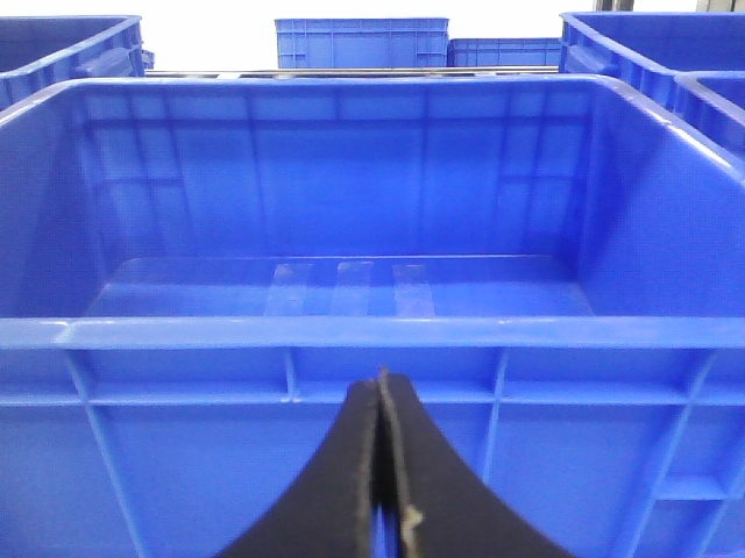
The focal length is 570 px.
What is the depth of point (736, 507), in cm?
22.5
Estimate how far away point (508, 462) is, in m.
0.210
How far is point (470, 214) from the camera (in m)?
0.498
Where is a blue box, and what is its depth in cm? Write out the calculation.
Pixel: (309, 43)
Endpoints: (277, 43), (447, 43)
Size in pixels = 447 − 277 = 170 px
Real size ≈ 41.2 cm
Distance = focal length × real size ÷ size in pixels = 570 × 41.2 ÷ 170 = 138.1 cm
